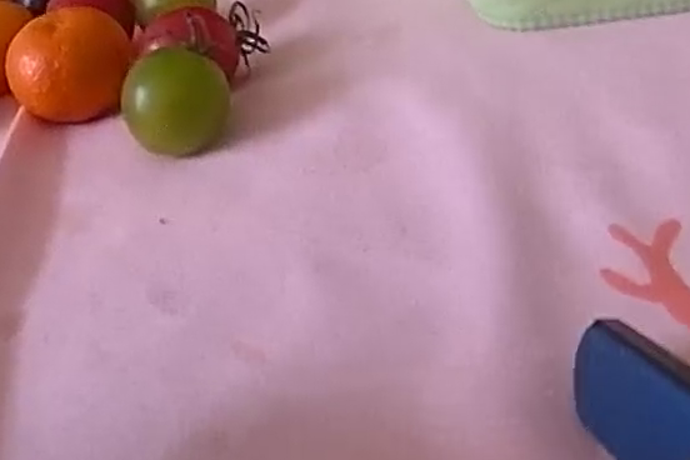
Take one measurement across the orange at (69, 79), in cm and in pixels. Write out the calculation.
True size ~ 3.5 cm
Edges: (69, 6), (69, 123)
Size in the image = 123 - 6 = 117 px
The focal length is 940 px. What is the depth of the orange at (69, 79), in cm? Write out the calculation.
Depth = focal length * true size / size in the image = 940 * 3.5 / 117 = 28.1 cm
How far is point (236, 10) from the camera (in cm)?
32.2
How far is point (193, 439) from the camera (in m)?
0.159
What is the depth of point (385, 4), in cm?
29.8
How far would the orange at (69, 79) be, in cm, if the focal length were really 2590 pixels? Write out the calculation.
Depth = focal length * true size / size in the image = 2590 * 3.5 / 117 = 77.5 cm
